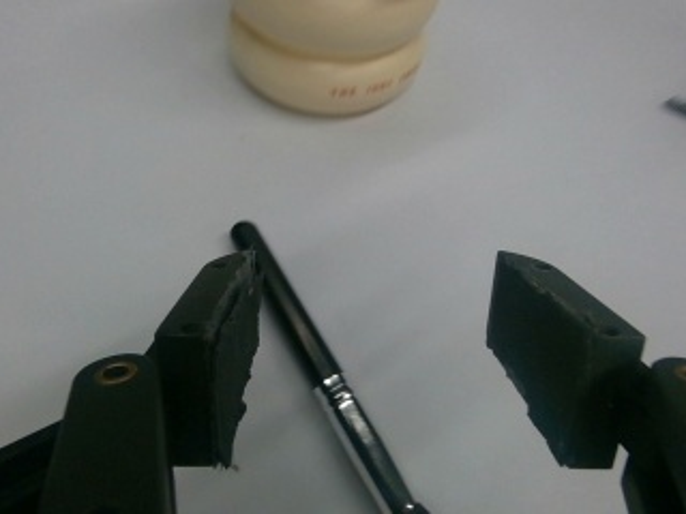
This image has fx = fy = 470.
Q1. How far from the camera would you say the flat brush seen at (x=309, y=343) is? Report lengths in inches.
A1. 6.6

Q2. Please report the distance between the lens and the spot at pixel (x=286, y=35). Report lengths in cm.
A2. 19.3

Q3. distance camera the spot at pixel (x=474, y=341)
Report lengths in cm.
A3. 18.0

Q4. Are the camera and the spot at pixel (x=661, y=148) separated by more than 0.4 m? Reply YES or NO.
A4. NO

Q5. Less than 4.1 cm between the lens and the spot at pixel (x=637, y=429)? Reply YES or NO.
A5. NO

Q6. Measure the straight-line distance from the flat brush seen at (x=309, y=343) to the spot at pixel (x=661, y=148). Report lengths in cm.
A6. 22.1

